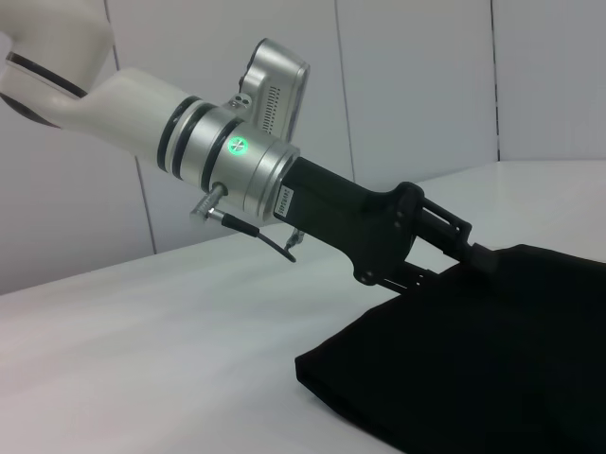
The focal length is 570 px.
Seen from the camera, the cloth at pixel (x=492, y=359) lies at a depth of 380 mm.
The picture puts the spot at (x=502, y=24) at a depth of 1186 mm.
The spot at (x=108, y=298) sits 636 mm from the camera.
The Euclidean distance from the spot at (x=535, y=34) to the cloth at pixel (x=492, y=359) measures 947 mm.
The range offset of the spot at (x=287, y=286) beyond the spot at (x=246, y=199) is 185 mm.
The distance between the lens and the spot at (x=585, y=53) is 1070 mm.
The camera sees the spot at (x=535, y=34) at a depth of 1137 mm.
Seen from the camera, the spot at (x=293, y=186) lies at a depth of 418 mm.
